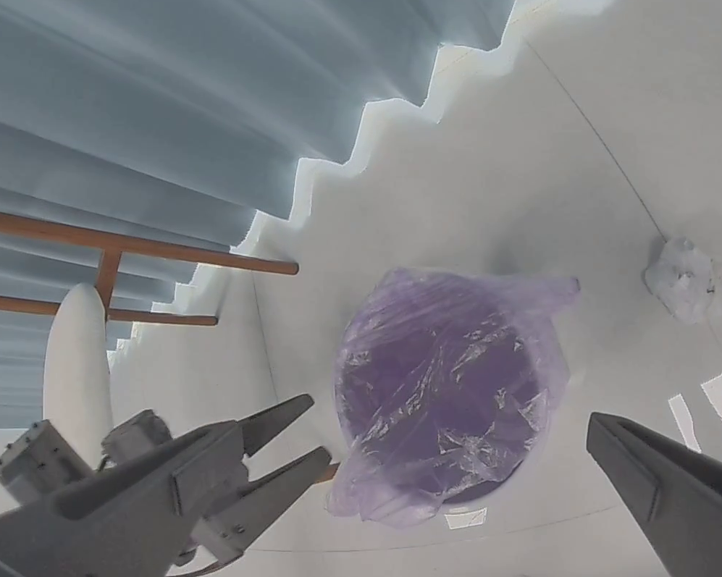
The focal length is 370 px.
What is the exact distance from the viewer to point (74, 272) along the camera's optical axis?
87.5 cm

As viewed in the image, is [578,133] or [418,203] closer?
[578,133]

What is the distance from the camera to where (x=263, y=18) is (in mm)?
508

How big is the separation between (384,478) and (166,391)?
3.581ft

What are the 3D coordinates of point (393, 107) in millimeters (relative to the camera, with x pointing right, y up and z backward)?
(61, 375, -723)

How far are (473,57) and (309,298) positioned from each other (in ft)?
1.949

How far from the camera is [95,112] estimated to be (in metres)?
0.508

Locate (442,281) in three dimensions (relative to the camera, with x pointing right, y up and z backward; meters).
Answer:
(0.075, 0.006, -0.339)

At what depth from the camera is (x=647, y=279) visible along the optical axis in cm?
40.3

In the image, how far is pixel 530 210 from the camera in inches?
20.75

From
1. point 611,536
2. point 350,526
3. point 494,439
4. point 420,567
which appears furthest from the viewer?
point 350,526

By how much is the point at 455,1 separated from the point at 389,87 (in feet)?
0.648

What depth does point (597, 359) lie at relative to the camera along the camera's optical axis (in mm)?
448

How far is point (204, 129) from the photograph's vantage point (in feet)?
2.177

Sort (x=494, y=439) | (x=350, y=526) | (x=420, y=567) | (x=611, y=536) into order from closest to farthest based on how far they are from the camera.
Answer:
(x=494, y=439) → (x=611, y=536) → (x=420, y=567) → (x=350, y=526)

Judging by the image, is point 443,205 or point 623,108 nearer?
point 623,108

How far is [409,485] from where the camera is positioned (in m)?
0.333

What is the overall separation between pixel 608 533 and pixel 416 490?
0.334m

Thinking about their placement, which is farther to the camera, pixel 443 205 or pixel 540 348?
pixel 443 205

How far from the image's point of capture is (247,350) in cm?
92.9

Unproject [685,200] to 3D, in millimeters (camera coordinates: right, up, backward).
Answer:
(436, 109, -382)

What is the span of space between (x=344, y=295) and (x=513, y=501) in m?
0.473

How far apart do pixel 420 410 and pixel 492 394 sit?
7.1 cm
